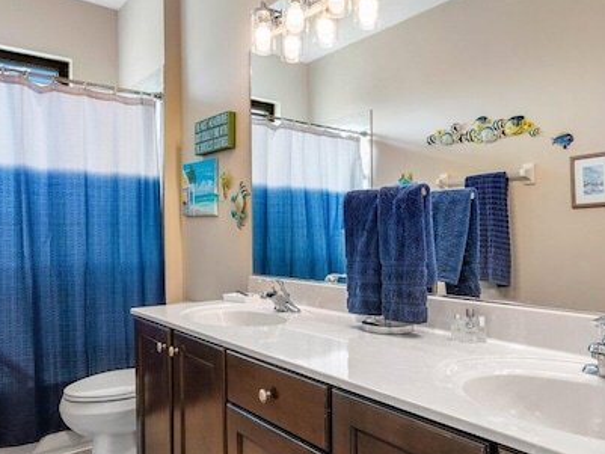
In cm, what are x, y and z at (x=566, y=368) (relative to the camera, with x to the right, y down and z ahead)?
(55, 30, 102)

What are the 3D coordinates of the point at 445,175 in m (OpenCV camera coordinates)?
(0.42, -0.15, 1.46)

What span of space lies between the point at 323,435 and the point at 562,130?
35.7 inches

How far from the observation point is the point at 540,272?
1249 mm

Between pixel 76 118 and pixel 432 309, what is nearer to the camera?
pixel 432 309

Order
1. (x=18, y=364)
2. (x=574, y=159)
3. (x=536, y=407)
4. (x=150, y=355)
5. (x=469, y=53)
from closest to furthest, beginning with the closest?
1. (x=536, y=407)
2. (x=574, y=159)
3. (x=469, y=53)
4. (x=150, y=355)
5. (x=18, y=364)

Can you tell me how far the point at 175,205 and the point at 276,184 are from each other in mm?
924

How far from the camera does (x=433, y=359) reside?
1.13 metres

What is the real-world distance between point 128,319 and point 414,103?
197cm

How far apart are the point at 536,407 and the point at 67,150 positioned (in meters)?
2.45

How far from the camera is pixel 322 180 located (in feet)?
6.42

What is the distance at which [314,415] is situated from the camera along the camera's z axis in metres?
1.07

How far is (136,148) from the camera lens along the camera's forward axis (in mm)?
2818

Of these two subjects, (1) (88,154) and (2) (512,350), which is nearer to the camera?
(2) (512,350)

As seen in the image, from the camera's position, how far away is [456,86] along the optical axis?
4.77 feet

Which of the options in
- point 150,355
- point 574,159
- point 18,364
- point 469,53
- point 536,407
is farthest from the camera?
point 18,364

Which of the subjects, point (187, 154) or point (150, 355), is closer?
point (150, 355)

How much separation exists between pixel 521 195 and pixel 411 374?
0.59m

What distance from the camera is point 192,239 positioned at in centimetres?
280

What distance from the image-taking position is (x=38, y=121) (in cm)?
257

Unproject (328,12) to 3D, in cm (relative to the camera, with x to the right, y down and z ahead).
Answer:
(10, -80, 191)

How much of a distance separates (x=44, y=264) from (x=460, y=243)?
6.79 feet

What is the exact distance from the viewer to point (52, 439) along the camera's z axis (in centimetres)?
260
